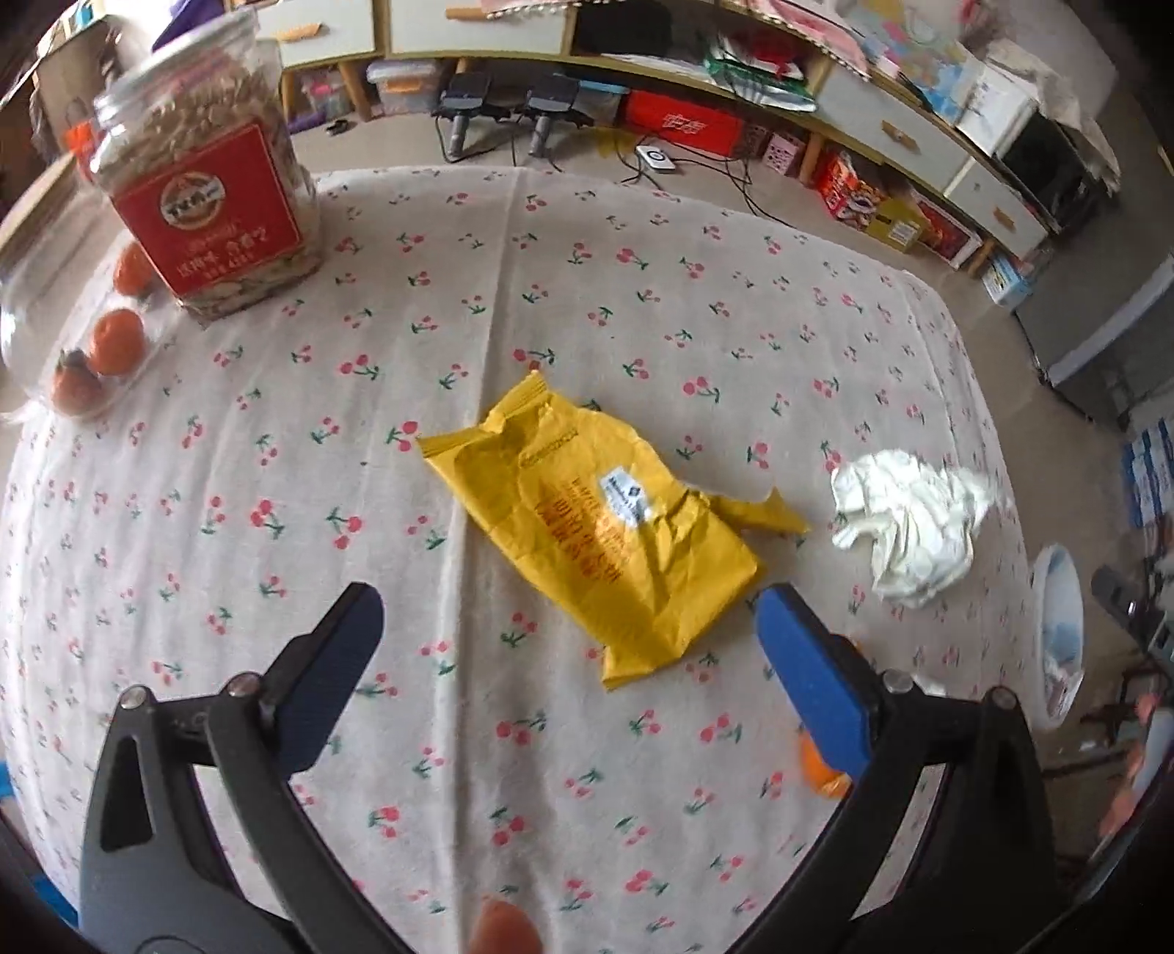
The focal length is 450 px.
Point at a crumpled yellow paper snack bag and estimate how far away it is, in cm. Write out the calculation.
Position in the image: (617, 529)
Edge pixels: (524, 377), (717, 619)
Size in pixels = sqrt((717 - 524)^2 + (619 - 377)^2) = 310 px
Physical size: about 11.7 cm
Depth = focal length * physical size / size in pixels = 450 * 11.7 / 310 = 17.0 cm
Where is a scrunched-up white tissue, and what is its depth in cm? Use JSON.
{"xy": [914, 525], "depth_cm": 16.0}
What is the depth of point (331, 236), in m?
0.21
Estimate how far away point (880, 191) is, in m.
0.75
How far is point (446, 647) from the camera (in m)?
0.14
